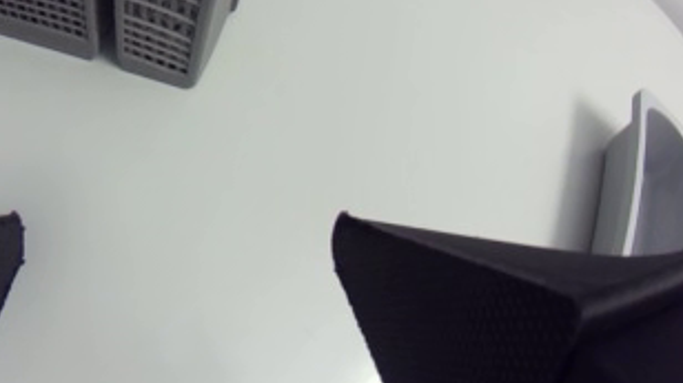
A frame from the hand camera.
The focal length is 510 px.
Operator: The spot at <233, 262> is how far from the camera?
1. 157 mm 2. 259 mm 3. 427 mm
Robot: 2
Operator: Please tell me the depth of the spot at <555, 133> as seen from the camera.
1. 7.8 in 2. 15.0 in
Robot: 2
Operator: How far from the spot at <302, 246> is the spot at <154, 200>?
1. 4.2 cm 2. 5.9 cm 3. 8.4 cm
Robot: 3
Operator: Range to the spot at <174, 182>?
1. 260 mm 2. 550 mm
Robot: 1
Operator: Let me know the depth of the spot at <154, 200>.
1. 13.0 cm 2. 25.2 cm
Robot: 2
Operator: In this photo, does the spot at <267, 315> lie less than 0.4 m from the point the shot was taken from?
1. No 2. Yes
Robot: 2
